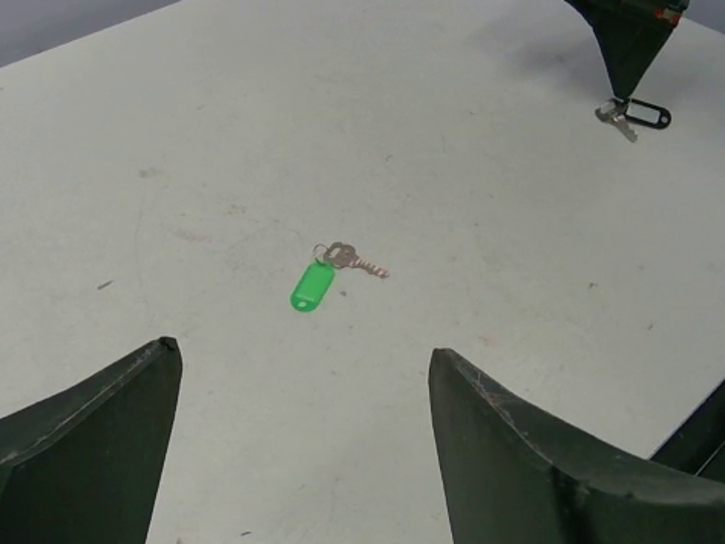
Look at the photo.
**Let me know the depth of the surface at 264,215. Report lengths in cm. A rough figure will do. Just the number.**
51

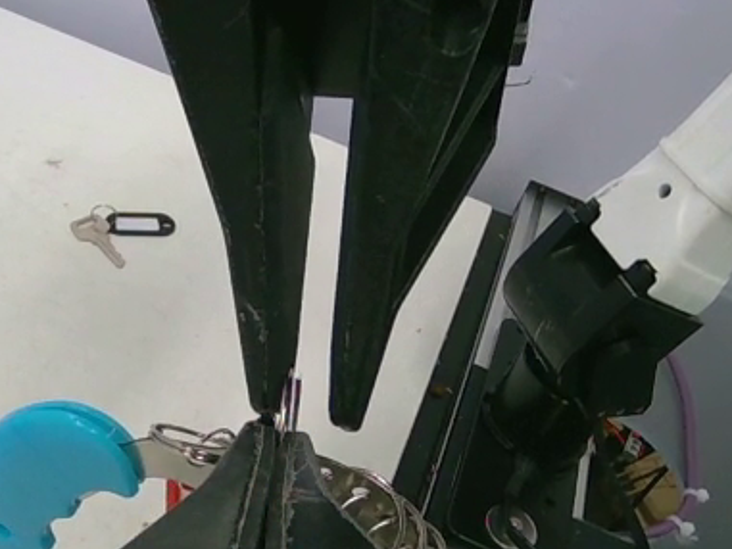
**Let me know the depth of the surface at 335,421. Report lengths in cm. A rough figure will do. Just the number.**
15

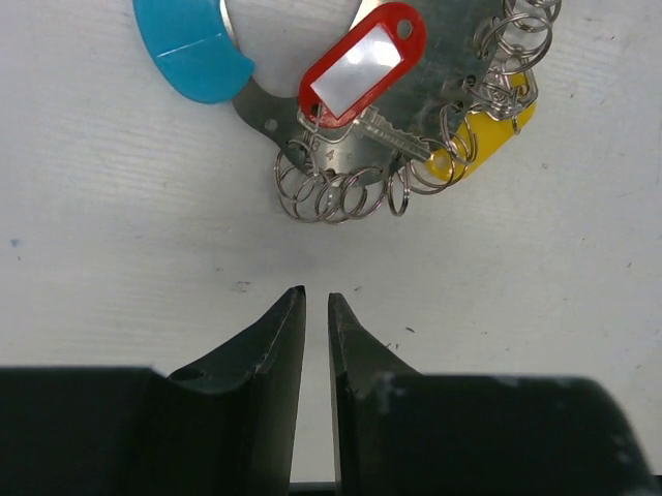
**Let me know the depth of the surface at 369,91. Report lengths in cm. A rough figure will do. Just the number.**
14

